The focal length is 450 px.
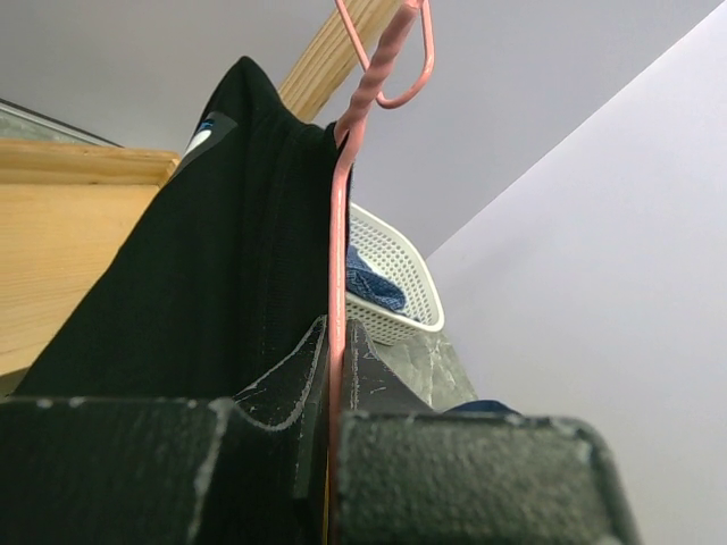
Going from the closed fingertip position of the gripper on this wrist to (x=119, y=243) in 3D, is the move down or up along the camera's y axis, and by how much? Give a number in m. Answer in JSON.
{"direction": "up", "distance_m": 0.053}

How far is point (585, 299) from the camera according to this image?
765 mm

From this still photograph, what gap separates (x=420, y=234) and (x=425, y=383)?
34.5 cm

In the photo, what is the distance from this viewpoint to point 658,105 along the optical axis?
2.463 feet

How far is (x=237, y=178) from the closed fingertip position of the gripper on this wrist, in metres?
0.087

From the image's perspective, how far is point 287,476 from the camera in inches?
2.08

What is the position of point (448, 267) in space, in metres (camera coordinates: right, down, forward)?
(0.189, -0.017, 0.978)

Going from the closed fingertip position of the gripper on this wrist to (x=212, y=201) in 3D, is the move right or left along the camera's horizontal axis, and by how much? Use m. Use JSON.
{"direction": "left", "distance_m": 0.058}

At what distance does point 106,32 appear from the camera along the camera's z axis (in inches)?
20.44

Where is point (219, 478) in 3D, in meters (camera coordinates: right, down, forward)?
(-0.011, 0.016, 0.035)

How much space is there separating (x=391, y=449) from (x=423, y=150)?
31.31 inches

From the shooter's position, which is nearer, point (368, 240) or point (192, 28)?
point (192, 28)

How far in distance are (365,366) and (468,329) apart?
844mm

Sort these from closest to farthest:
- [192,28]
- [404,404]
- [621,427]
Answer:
[404,404], [192,28], [621,427]

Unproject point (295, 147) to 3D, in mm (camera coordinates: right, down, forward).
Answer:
(-26, -51, 175)

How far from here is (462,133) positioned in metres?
0.778

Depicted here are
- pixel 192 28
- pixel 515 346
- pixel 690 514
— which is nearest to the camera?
pixel 192 28

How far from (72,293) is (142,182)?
8.05 inches

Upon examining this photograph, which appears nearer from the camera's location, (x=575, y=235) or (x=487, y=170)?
(x=575, y=235)

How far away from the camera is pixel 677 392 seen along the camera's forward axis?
647 millimetres

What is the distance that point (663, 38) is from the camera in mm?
739

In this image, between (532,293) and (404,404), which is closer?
(404,404)

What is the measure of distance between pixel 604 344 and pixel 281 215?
2.348ft

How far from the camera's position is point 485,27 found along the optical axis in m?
0.642

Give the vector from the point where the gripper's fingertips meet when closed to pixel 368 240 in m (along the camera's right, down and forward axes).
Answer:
(0.018, -0.083, 0.677)

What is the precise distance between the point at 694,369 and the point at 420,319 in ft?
1.329

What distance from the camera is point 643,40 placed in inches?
28.83
